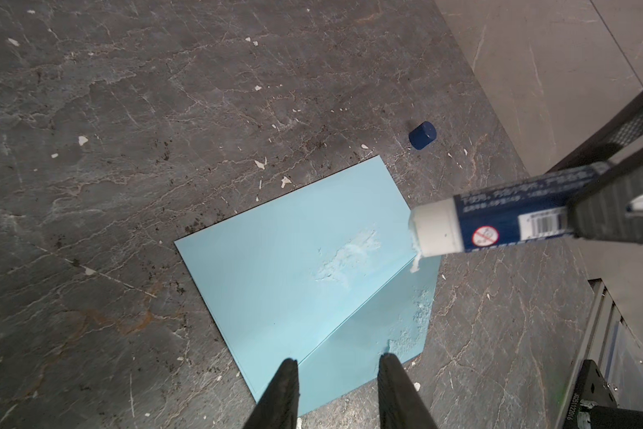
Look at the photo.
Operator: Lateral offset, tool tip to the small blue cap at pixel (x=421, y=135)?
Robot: right: 10.6 cm
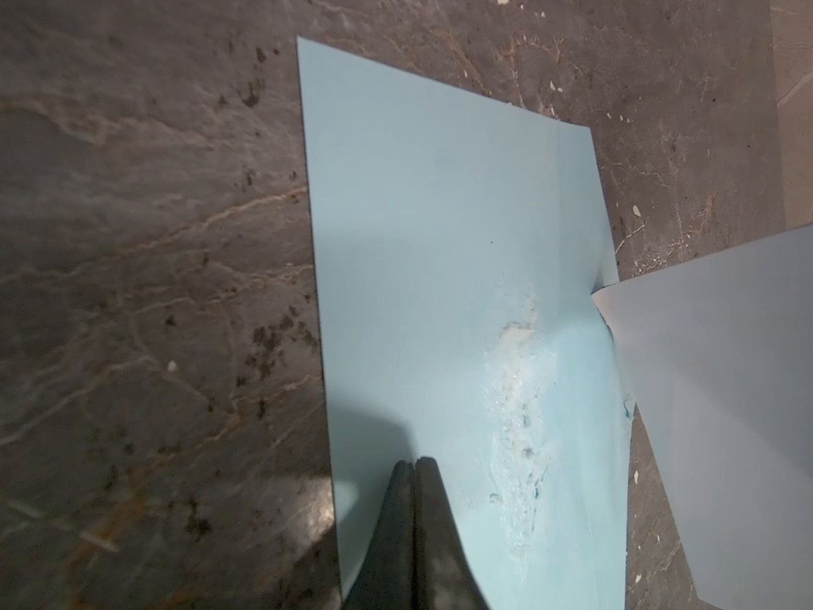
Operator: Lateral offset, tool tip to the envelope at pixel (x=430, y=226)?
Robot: right: 0.6 cm
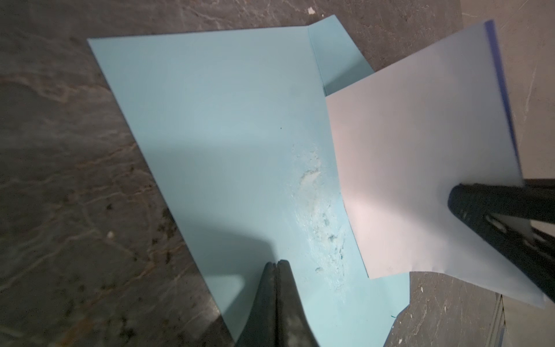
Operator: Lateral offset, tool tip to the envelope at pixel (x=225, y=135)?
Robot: left: 2.3 cm
